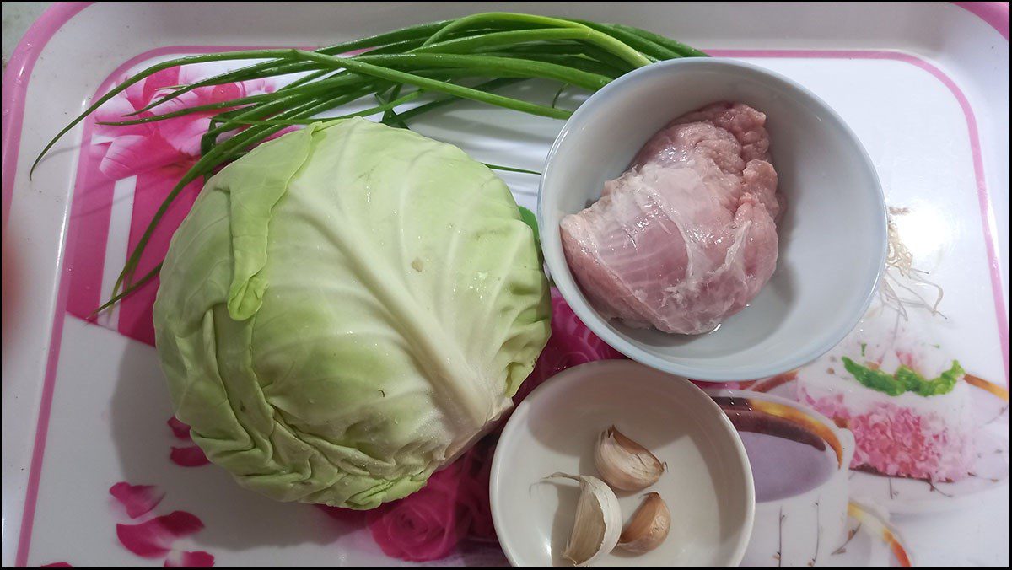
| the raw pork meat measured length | 10.7 centimetres |
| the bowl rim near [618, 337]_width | 14.2 centimetres |
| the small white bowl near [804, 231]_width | 15.0 centimetres |
